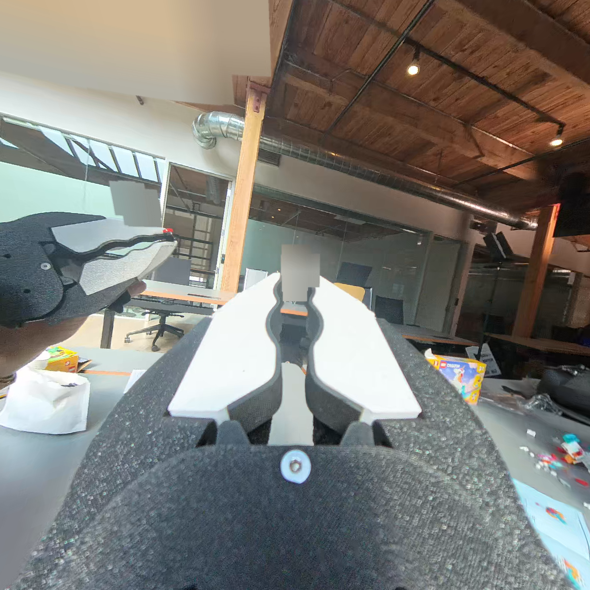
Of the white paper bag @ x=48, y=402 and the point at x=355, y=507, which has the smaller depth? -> The point at x=355, y=507.
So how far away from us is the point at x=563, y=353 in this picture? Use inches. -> About 129.9 in.
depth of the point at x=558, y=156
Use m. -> About 3.643 m.
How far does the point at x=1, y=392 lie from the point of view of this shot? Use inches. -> About 18.1 in.
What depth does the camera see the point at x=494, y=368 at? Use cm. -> About 357.5 cm.
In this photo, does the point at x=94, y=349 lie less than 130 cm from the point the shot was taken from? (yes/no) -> Yes.
